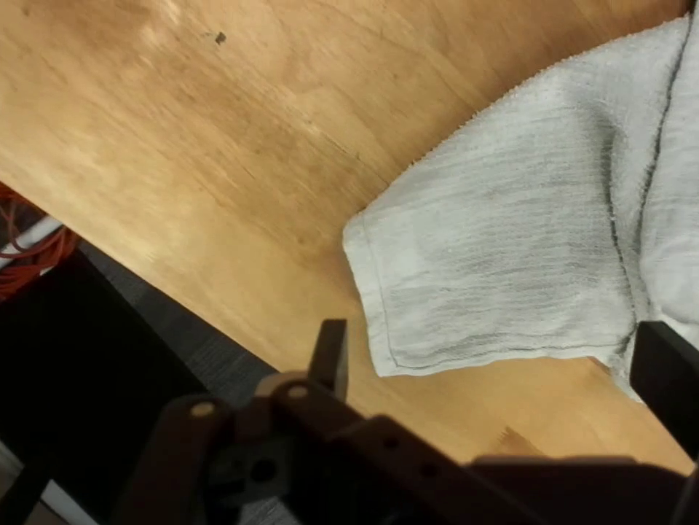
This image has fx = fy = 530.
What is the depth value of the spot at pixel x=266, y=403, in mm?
Around 116 millimeters.

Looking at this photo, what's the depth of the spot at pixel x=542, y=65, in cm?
The spot at pixel x=542, y=65 sits about 29.7 centimeters away.

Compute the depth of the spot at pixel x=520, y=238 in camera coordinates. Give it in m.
0.328 meters.

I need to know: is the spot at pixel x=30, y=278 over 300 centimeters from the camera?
No.

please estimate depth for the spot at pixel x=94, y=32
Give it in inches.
I'd estimate 11.8 inches.

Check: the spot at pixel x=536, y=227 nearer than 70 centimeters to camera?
Yes.

